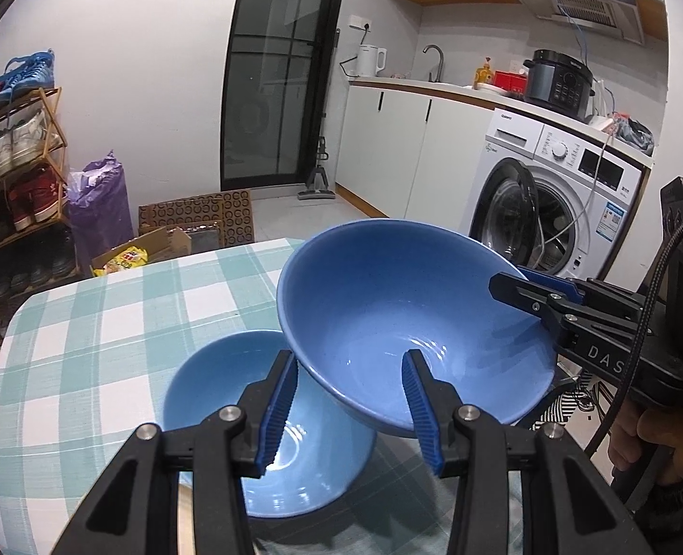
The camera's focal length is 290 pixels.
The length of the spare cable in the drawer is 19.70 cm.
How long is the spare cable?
The spare cable is 19.70 cm long.
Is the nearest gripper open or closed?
It is open.
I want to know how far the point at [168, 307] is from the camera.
0.397 meters
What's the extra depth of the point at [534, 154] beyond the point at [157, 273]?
0.316 meters
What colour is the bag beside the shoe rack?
The bag is purple.
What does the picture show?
Two bowls at a table with a checked cloth, one held up by a black gripper, in a room with a kitchen counter, a washing machine and a shoe rack.
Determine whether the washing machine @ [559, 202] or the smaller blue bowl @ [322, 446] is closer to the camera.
the smaller blue bowl
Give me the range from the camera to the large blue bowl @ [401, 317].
0.223 meters
